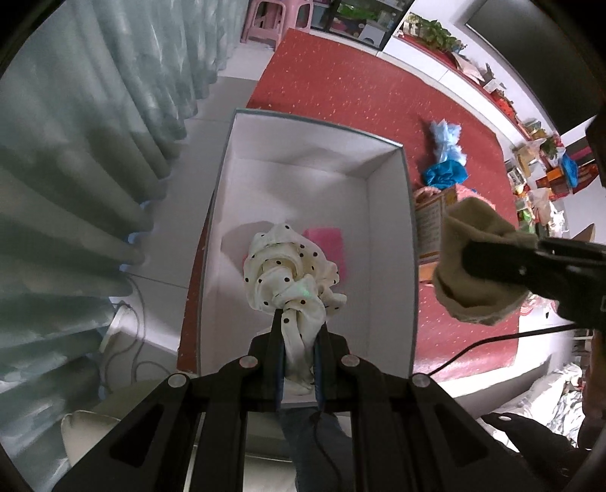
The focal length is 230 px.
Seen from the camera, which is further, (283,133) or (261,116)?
(283,133)

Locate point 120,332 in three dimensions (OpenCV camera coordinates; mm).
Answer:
(-674, 284, 665)

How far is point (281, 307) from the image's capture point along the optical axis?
0.356 ft

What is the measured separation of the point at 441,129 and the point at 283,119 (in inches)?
14.30

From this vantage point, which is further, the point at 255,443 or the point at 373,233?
the point at 255,443

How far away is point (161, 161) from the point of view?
692 mm

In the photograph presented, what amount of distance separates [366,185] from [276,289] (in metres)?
0.278

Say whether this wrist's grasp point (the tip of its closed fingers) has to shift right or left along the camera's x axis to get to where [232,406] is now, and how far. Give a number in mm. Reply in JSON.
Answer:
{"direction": "left", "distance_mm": 19}

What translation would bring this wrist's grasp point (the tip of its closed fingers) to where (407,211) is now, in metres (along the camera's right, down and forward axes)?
(0.123, -0.086, 0.105)

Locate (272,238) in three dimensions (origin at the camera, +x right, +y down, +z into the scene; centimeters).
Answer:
(-1.3, -1.0, 11.9)

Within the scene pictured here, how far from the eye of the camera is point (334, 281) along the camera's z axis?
129 millimetres

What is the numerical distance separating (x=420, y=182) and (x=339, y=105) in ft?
0.675

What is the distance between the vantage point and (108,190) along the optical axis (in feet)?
1.456

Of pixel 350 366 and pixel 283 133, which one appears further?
pixel 283 133

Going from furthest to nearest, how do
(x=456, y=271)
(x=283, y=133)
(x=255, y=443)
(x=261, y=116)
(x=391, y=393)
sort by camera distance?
(x=255, y=443) → (x=283, y=133) → (x=261, y=116) → (x=456, y=271) → (x=391, y=393)

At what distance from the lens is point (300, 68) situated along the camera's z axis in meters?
0.356

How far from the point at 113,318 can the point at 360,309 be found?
839mm

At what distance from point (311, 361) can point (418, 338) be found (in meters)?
0.295

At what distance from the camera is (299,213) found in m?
0.298

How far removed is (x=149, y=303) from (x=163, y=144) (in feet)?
1.919

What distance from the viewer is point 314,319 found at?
0.320 ft

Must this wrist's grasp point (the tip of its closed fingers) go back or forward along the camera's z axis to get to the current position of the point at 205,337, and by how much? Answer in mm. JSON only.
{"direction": "forward", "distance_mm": 56}

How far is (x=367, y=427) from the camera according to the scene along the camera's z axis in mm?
49

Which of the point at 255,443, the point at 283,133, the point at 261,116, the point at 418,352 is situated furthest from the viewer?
the point at 255,443

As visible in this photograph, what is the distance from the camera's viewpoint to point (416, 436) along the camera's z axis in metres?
0.047

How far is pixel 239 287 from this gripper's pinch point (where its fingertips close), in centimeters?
15.1

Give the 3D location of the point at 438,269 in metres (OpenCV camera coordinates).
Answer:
(0.088, 0.007, 0.126)
